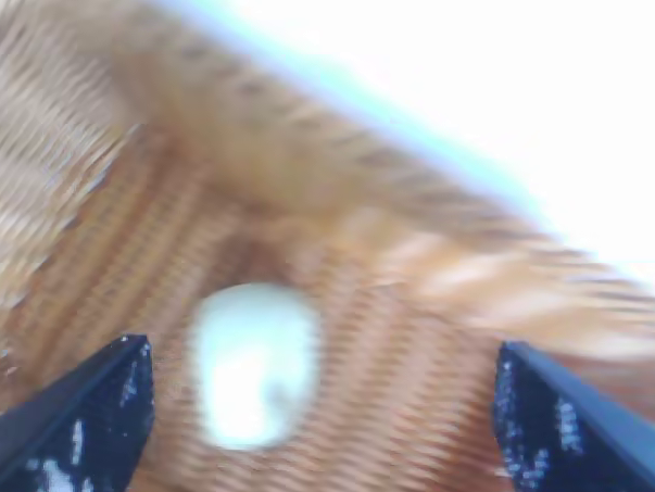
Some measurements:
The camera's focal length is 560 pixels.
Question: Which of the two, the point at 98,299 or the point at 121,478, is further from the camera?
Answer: The point at 98,299

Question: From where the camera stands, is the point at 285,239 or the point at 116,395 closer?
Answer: The point at 116,395

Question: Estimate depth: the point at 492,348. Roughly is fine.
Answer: Approximately 0.26 m

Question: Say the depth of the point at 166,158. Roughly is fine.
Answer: Approximately 0.27 m

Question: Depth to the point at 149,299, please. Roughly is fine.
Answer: Approximately 0.26 m

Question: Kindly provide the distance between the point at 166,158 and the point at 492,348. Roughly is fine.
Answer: Approximately 0.18 m

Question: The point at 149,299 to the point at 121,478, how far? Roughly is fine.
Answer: Approximately 0.16 m

